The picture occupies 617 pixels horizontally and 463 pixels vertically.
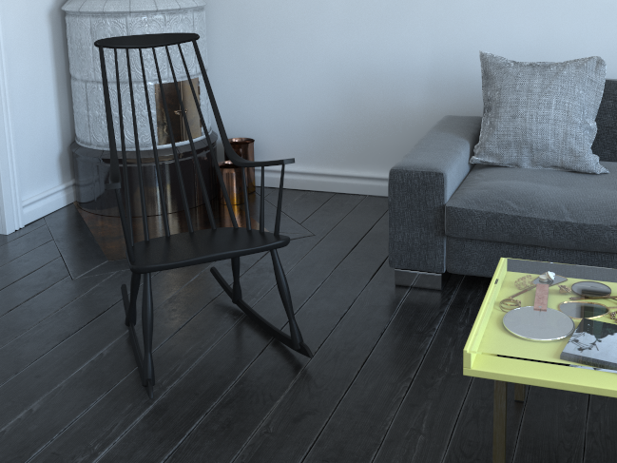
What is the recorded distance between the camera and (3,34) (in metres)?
3.84

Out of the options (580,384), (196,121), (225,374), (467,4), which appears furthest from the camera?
(196,121)

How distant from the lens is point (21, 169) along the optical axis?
4.13m

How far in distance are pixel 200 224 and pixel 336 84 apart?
1.03 meters

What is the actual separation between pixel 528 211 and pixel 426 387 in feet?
2.68

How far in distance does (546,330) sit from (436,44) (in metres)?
8.09

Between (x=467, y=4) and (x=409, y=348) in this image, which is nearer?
(x=409, y=348)

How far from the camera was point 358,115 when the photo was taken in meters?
4.37

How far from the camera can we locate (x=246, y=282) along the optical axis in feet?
11.2

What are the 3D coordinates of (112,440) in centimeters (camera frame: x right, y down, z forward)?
(-54, 57, 241)

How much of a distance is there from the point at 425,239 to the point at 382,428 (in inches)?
38.2

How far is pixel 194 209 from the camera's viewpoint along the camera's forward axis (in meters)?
4.33

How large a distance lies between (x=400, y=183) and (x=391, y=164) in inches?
48.8

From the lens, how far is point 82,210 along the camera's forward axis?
4.37m

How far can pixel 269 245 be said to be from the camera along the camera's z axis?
2.69 metres

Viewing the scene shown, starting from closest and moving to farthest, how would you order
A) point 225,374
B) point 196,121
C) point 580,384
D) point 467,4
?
point 580,384 → point 225,374 → point 467,4 → point 196,121

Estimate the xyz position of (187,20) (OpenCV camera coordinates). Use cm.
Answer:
(-60, -105, 409)

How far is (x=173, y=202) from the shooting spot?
168 inches

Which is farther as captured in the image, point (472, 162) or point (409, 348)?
point (472, 162)

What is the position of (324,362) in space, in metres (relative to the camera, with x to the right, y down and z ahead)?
(0.05, 0.42, 2.78)

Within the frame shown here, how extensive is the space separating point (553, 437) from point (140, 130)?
2553 millimetres

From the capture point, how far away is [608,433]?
2356 mm

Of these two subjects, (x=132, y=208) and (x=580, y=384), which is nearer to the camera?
(x=580, y=384)
